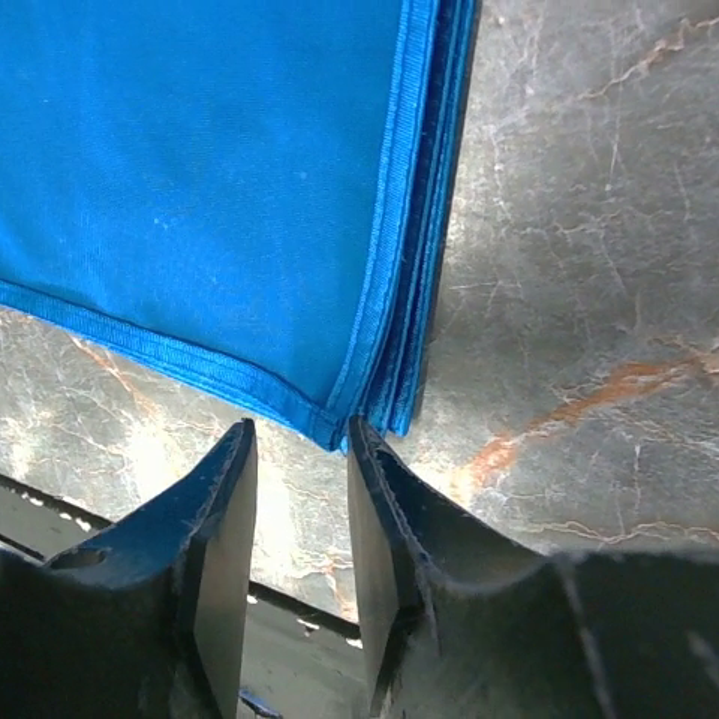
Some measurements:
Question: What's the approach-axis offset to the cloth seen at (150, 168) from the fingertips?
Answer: 7 centimeters

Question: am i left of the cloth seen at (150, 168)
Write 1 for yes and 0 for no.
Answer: 0

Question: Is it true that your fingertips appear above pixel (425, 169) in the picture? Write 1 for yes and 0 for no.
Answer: 0

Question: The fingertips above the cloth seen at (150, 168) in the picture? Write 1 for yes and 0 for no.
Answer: 0

